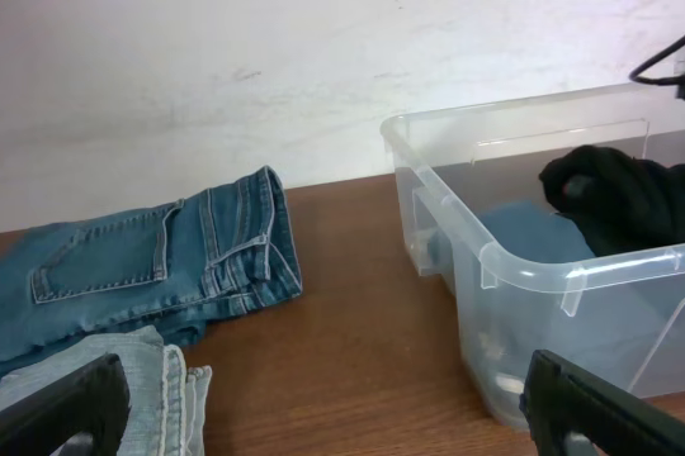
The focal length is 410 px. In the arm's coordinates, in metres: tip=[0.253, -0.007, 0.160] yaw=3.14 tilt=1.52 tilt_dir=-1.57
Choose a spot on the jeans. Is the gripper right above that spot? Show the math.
Jeans: at (178, 265)
Going straight down, the gripper lands: below the image
Offset right in the image ≈ -0.158 m
Offset up in the image ≈ 0.258 m
Image right, in the arm's axes = (cos(yaw), sin(yaw)) = (cos(3.14), sin(3.14)) = (-1.000, 0.002)
Image up, in the arm's axes = (-sin(yaw), cos(yaw)) = (-0.002, -1.000)
Move = offset right × image right + offset up × image up = -0.158 × (-1.000, 0.002) + 0.258 × (-0.002, -1.000) = (0.157, -0.258) m
New position = tip + move = (0.253, -0.007) + (0.157, -0.258) = (0.410, -0.265) m
Distance to move = √(0.157² + (-0.258)²) = 0.302 m
Lined up (within 0.02 m)? 0.302 ≥ 0.02, so no
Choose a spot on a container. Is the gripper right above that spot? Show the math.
Container: at (631, 310)
Going straight down, the gripper lands: below the image
Offset right in the image ≈ 0.139 m
Offset up in the image ≈ 0.085 m
Image right, in the arm's axes = (cos(yaw), sin(yaw)) = (cos(3.14), sin(3.14)) = (-1.000, 0.002)
Image up, in the arm's axes = (-sin(yaw), cos(yaw)) = (-0.002, -1.000)
Move = offset right × image right + offset up × image up = 0.139 × (-1.000, 0.002) + 0.085 × (-0.002, -1.000) = (-0.139, -0.085) m
New position = tip + move = (0.253, -0.007) + (-0.139, -0.085) = (0.114, -0.092) m
Distance to move = √((-0.139)² + (-0.085)²) = 0.163 m
Lined up (within 0.02 m)? 0.163 ≥ 0.02, so no
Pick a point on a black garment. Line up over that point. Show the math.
Black garment: at (639, 204)
Going straight down, the gripper lands: below the image
Offset right in the image ≈ 0.238 m
Offset up in the image ≈ 0.224 m
Image right, in the arm's axes = (cos(yaw), sin(yaw)) = (cos(3.14), sin(3.14)) = (-1.000, 0.002)
Image up, in the arm's axes = (-sin(yaw), cos(yaw)) = (-0.002, -1.000)
Move = offset right × image right + offset up × image up = 0.238 × (-1.000, 0.002) + 0.224 × (-0.002, -1.000) = (-0.238, -0.224) m
New position = tip + move = (0.253, -0.007) + (-0.238, -0.224) = (0.015, -0.231) m
Distance to move = √((-0.238)² + (-0.224)²) = 0.327 m
Lined up before the move (within 0.02 m)? 0.327 ≥ 0.02, so no
